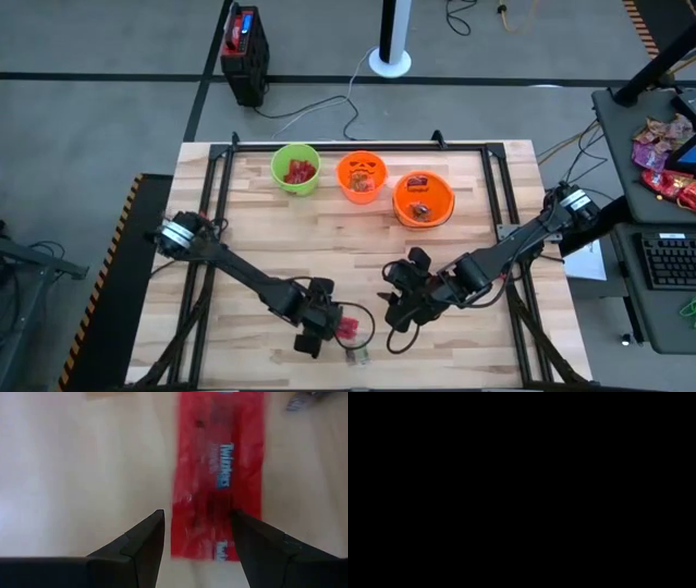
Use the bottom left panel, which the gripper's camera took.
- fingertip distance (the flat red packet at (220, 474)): 3 centimetres
